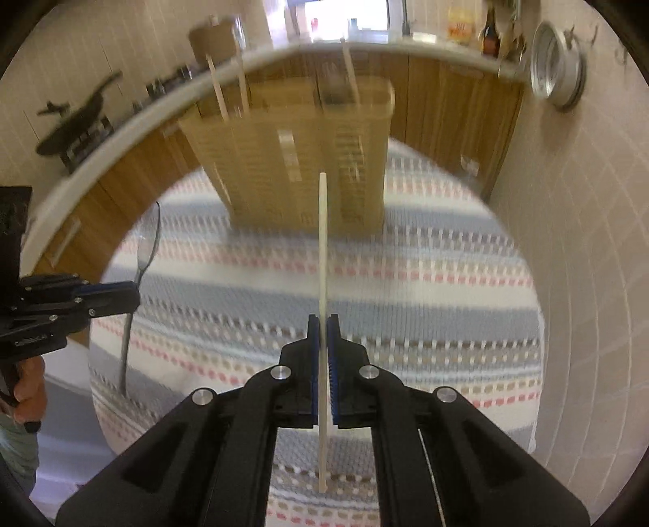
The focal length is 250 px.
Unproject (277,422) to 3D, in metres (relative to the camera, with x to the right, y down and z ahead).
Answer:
(-0.015, 0.050, 0.067)

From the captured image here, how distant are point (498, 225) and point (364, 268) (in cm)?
19.1

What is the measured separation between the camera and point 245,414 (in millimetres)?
61

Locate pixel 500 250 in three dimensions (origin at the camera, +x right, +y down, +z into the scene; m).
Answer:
(0.209, -0.016, 0.242)

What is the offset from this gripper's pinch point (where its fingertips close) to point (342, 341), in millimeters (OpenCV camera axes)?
(7, -5, -30)

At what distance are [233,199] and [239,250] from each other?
0.060 m

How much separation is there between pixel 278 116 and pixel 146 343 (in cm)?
27.7

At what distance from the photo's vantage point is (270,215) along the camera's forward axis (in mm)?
263

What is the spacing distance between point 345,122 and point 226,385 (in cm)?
24.3

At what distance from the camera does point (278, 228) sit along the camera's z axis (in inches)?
11.02

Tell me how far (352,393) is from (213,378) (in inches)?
7.46

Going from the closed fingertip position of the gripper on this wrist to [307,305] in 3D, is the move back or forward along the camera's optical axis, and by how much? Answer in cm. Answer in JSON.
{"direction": "forward", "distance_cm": 10.9}

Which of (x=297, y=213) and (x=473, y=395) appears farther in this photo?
(x=297, y=213)

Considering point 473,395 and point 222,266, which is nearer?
point 473,395

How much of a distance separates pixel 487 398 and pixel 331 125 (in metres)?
0.263

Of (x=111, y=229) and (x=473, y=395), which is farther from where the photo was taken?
(x=111, y=229)

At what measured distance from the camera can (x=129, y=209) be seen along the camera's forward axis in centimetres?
52.9

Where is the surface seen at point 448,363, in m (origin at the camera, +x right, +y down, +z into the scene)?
(0.112, 0.089, 0.193)

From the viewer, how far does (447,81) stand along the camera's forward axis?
2.428 ft

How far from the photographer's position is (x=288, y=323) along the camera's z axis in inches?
9.09

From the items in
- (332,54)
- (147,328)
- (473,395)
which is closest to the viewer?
(473,395)

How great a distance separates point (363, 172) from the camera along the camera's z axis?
0.626ft

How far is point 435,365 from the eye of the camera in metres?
0.195

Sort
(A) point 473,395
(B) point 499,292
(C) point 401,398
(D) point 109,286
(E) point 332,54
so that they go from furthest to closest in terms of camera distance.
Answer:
(E) point 332,54
(B) point 499,292
(A) point 473,395
(D) point 109,286
(C) point 401,398

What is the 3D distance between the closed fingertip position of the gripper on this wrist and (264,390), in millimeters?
62

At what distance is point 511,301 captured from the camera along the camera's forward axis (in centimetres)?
21.0

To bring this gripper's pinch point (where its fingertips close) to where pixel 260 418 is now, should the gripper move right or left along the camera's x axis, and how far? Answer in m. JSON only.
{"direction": "left", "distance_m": 0.019}
